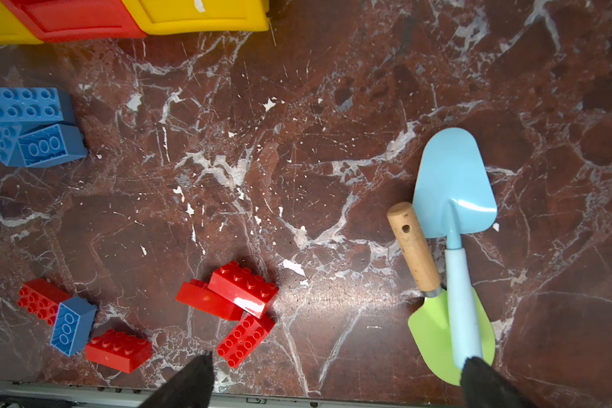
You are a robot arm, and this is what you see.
In real life, the blue brick at (77, 311) is about 7.4cm long.
Seen from the camera, the blue brick at (77, 311) lies at a depth of 31.6cm.
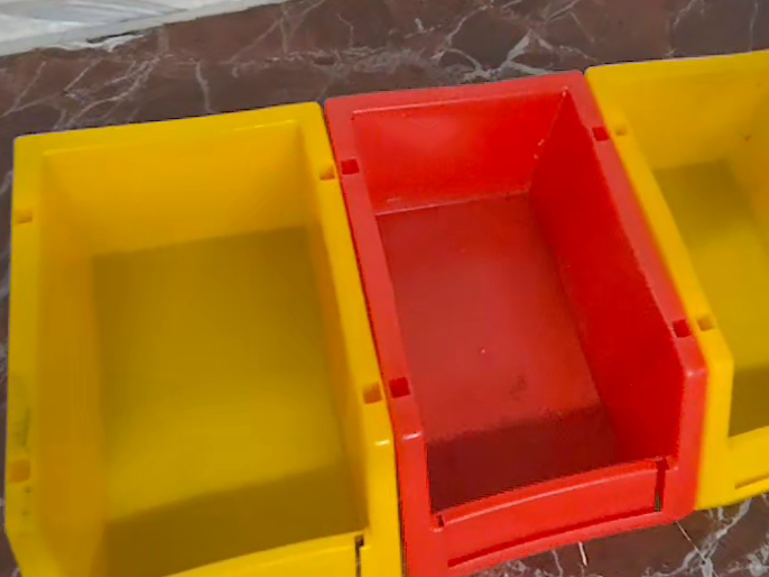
Seen from the camera, the yellow bin at (201, 491) lies at a depth of 31.3cm.
